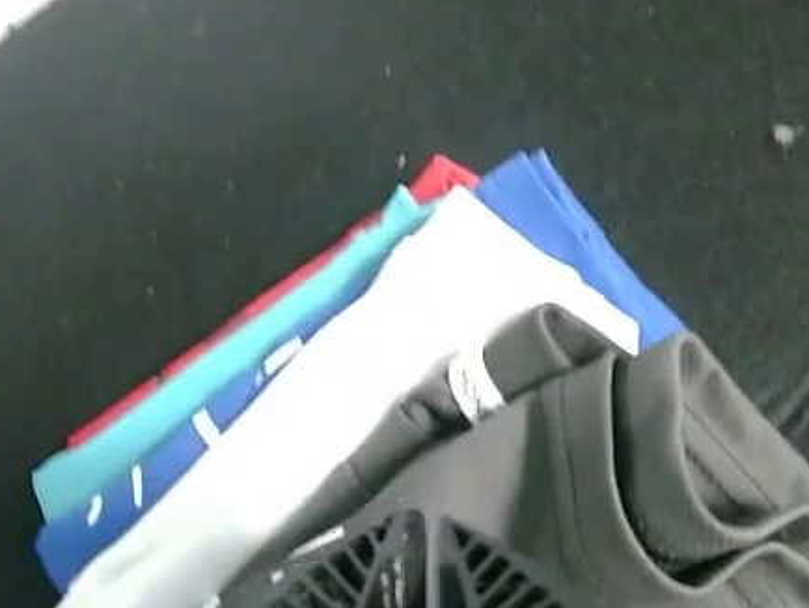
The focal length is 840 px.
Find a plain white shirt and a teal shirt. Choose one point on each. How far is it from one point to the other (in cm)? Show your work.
Plain white shirt: pixel (465, 275), depth ~ 21.0 cm
Teal shirt: pixel (68, 480), depth ~ 26.1 cm
Offset in the image plane ~ 13.3 cm
Depth offset = 26.1 - 21.0 = 5.1 cm
Straight-line distance = sqrt(offset in the image plane**2 + depth offset**2) = sqrt(13.3**2 + 5.1**2) = 14.2 cm
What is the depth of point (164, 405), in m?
0.254
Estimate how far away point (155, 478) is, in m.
0.232
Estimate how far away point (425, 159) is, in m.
0.300
